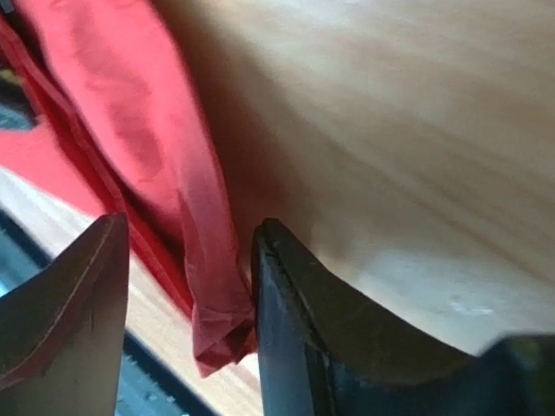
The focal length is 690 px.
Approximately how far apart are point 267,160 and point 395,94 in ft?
0.14

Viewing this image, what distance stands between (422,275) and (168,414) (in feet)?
0.88

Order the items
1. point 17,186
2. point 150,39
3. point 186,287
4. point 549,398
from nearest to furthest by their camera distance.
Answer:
point 549,398
point 150,39
point 186,287
point 17,186

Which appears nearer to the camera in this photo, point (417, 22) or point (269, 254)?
point (417, 22)

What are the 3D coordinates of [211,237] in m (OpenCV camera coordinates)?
(-0.015, 0.006, 0.153)

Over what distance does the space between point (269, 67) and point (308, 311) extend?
2.04 inches

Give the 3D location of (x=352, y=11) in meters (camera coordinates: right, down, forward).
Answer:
(0.011, -0.030, 0.103)

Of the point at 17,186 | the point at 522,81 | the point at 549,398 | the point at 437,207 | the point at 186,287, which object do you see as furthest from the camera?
the point at 17,186

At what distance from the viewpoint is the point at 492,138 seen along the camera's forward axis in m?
0.10

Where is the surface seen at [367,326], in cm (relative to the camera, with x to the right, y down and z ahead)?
(1.1, 1.5, 8.9)

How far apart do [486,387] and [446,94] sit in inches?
2.79

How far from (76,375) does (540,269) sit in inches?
2.79

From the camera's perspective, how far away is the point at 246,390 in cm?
25.3

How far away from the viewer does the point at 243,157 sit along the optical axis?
153mm

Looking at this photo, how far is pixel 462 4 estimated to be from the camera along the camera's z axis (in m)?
0.09

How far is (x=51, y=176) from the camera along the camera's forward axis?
23.8cm

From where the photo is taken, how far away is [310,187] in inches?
5.57

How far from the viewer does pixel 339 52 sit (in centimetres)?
11.1

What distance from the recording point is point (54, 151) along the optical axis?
22.3 cm

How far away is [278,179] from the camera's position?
0.488ft

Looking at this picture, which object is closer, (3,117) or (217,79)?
(217,79)

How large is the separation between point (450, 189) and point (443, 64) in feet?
0.08

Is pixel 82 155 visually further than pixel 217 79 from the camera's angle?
Yes
